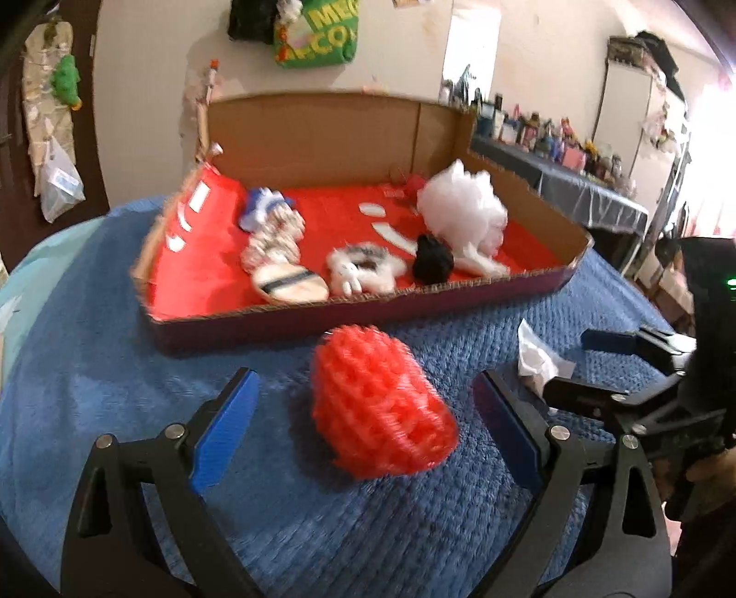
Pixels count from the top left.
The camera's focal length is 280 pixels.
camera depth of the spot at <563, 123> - 125.0 cm
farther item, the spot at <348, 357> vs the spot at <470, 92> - the spot at <470, 92>
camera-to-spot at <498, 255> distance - 28.5 cm
